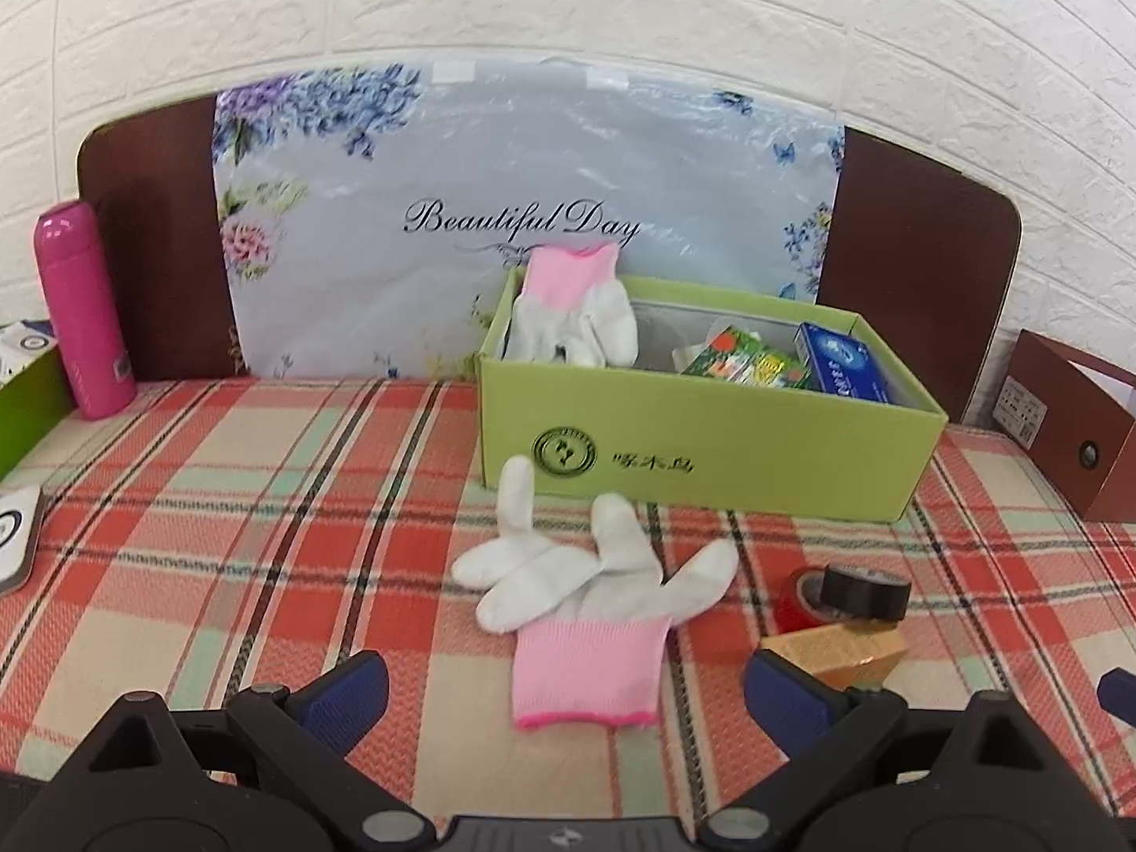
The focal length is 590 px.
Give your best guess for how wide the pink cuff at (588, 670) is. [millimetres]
About 64 mm.
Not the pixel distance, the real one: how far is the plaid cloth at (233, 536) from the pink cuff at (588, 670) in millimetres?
About 216 mm.
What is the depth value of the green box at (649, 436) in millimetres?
About 321 mm.
